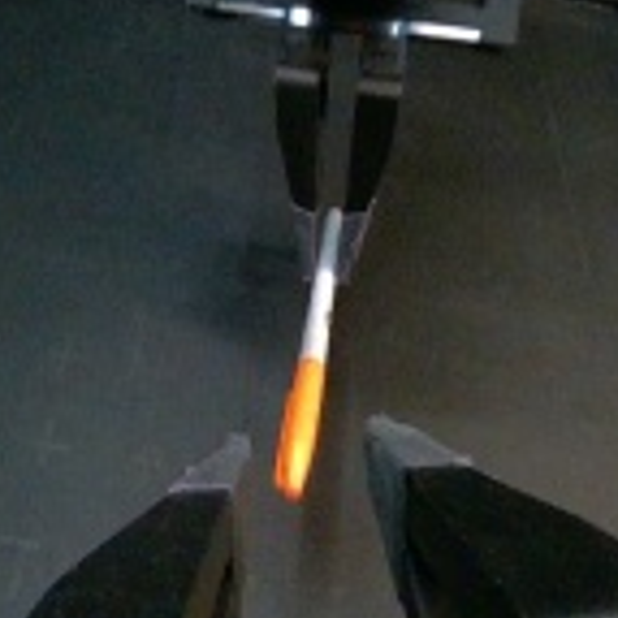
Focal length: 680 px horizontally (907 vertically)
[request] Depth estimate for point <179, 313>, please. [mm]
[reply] 375 mm
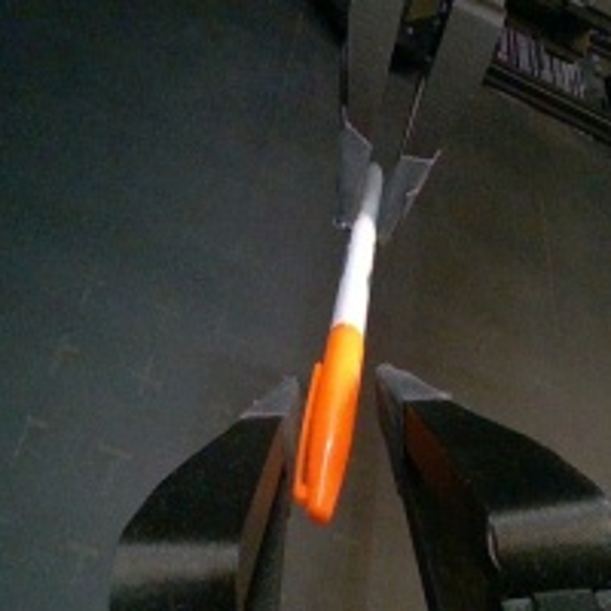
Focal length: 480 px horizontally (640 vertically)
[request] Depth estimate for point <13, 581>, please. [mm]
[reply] 242 mm
